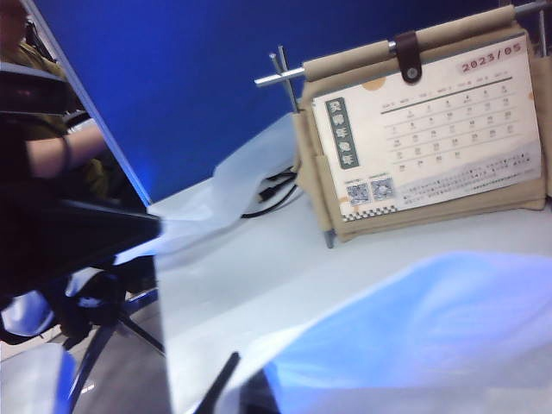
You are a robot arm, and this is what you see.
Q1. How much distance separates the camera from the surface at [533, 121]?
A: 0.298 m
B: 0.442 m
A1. A

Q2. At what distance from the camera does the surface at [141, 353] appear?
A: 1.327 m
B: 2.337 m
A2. A

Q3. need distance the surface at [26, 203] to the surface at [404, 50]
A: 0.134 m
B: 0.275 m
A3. B

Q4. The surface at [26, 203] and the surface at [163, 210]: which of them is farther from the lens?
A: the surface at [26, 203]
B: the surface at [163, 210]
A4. B

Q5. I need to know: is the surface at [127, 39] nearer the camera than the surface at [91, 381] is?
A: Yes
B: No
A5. A

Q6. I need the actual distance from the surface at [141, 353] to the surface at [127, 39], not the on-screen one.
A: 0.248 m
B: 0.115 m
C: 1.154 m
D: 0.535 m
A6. C

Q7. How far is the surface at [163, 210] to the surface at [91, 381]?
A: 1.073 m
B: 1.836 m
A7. A

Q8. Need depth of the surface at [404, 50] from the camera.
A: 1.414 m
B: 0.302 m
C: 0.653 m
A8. B

